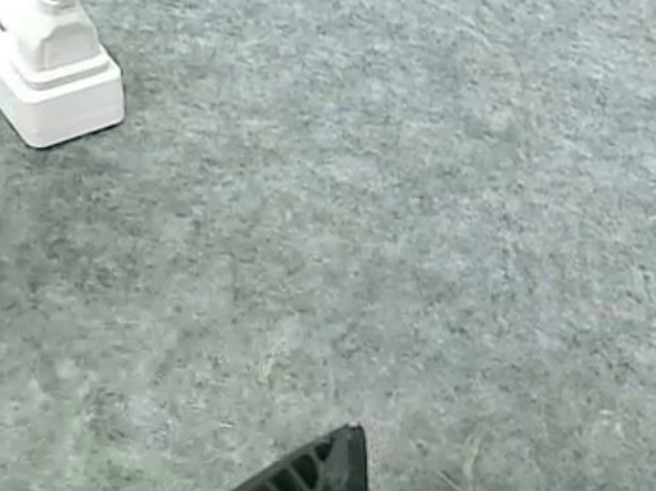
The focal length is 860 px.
Question: Which is closer to the camera if you compare the spot at pixel column 367, row 106 and the spot at pixel column 328, row 465?
Answer: the spot at pixel column 328, row 465

